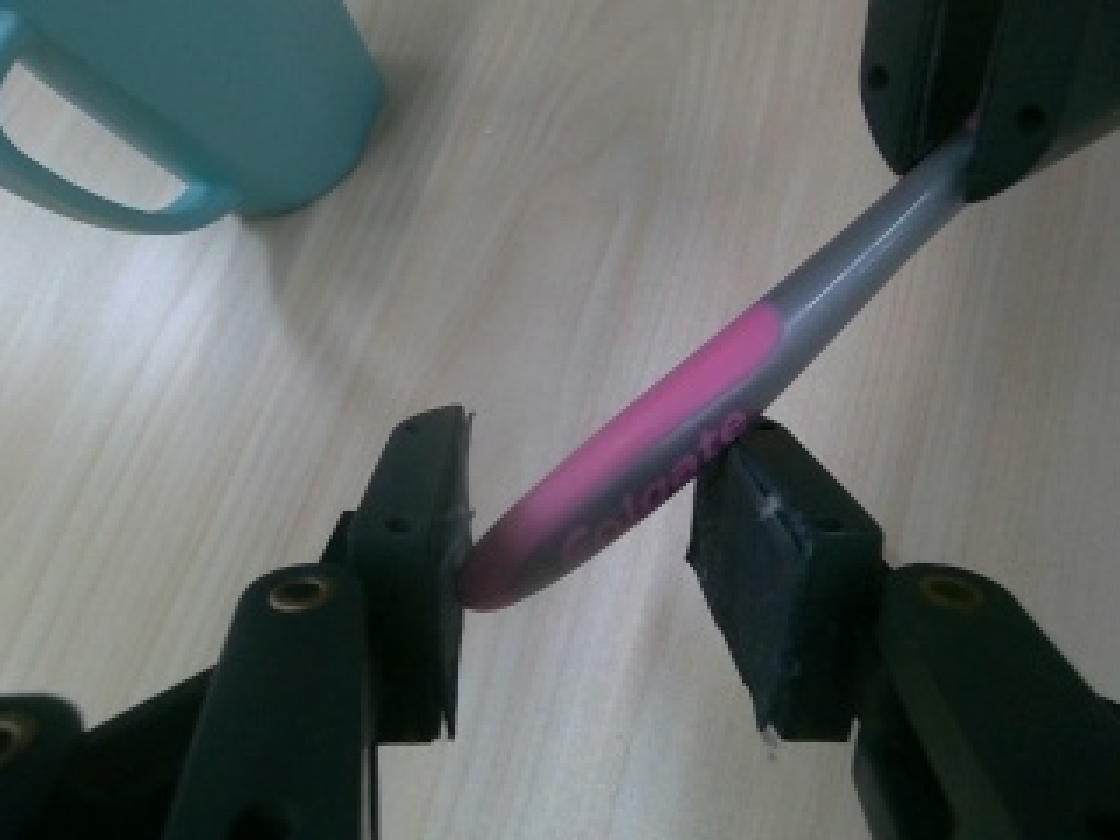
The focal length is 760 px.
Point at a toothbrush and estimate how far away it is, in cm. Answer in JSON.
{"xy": [666, 435], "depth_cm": 7.3}
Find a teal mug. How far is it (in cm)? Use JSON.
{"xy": [229, 82], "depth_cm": 20.0}
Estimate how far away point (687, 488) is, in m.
0.173
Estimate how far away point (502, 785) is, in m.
0.164
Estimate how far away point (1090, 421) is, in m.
0.151
